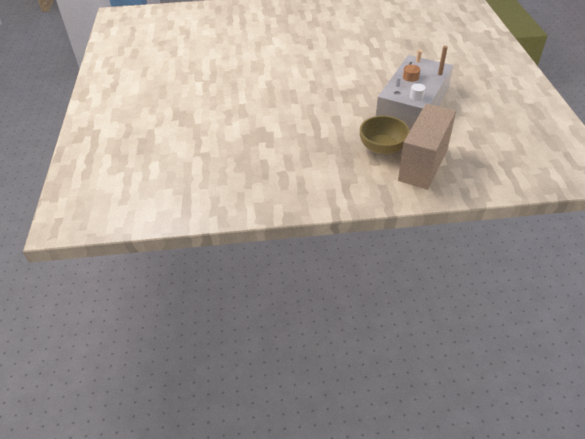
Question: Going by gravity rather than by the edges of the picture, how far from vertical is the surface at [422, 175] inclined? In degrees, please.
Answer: 0

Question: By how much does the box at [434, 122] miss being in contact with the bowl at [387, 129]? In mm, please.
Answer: 12

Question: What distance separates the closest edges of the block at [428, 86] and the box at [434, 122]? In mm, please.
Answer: 27

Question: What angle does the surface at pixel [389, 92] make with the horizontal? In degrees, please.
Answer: 1

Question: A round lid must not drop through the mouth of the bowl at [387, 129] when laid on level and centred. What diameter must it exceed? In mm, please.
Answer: 84

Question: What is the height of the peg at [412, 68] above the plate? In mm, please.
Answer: 19

